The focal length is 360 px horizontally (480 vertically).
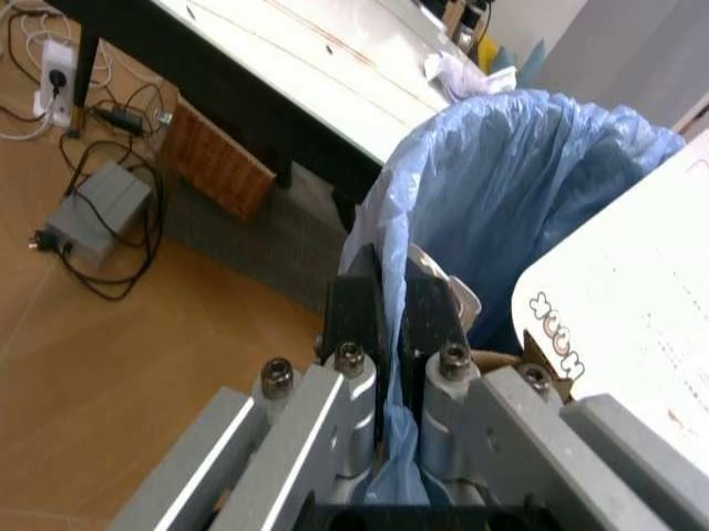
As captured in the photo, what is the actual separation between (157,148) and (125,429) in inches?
29.27

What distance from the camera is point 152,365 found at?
2.921ft

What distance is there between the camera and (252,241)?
117.4cm

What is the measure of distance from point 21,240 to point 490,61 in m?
2.450

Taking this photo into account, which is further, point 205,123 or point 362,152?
point 205,123

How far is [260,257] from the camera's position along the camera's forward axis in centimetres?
119.0

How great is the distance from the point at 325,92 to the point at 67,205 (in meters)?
0.899

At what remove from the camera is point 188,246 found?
1.116 m

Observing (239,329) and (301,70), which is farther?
(239,329)

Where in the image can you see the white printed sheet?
(620,321)

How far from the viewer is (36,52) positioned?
3.756 ft

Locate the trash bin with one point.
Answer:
[521,178]

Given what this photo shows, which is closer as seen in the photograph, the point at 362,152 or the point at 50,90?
the point at 362,152

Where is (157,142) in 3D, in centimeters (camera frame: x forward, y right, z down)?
(124.0, -66.9, -33.3)

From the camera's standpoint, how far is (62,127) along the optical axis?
3.492 ft

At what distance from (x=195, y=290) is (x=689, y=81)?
166.5cm

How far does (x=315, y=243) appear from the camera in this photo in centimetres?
130.3

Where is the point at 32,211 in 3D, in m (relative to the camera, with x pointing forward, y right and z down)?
(0.905, -0.805, -0.111)

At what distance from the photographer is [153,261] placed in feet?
3.368
